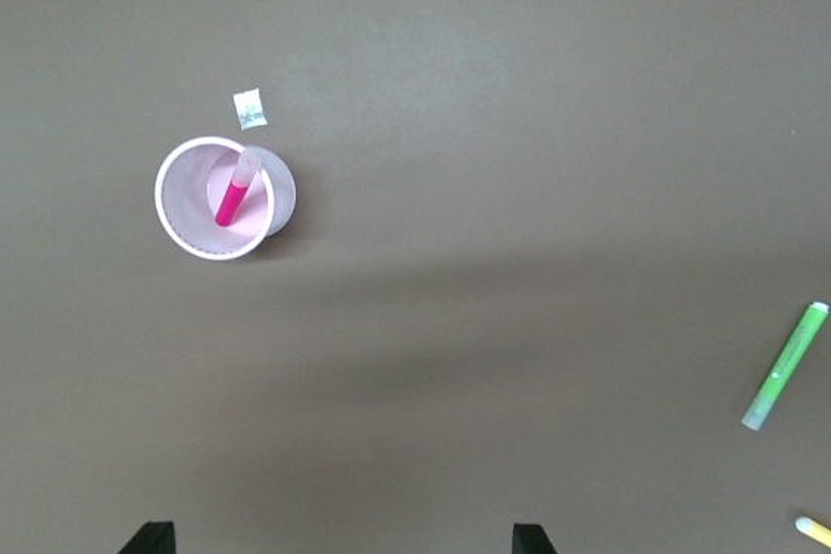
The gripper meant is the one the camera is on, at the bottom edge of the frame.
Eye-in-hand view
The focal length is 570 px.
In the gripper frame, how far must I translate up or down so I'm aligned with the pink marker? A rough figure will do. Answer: 15 centimetres up.
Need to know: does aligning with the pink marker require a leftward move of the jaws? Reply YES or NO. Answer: YES.
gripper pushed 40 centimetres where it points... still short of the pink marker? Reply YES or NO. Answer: NO.
